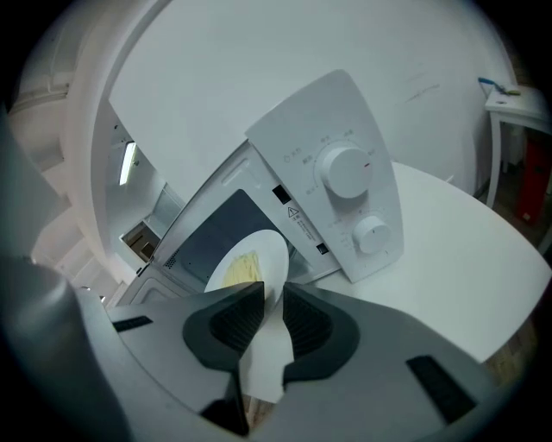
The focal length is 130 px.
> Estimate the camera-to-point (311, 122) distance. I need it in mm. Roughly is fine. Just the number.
82
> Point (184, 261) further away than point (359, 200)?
yes
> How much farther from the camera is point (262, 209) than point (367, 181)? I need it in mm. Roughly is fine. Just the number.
72
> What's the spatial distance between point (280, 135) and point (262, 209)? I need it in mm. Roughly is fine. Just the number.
89
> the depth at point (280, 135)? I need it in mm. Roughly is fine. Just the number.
90
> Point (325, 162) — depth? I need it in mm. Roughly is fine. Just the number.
94
